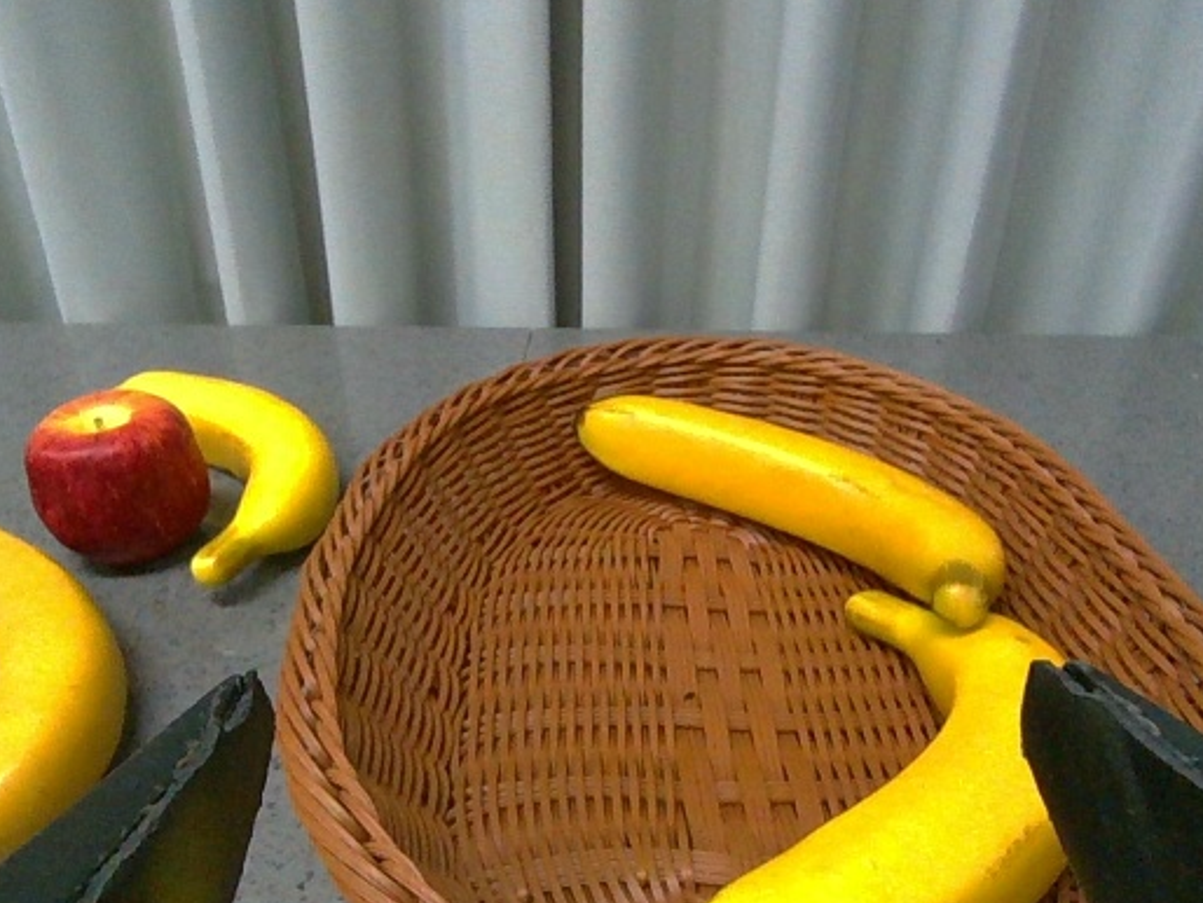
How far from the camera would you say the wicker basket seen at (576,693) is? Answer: I'd say 30.7cm.
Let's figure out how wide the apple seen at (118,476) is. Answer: That'd be about 6.7cm.
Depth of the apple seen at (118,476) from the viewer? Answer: Around 36.1cm.
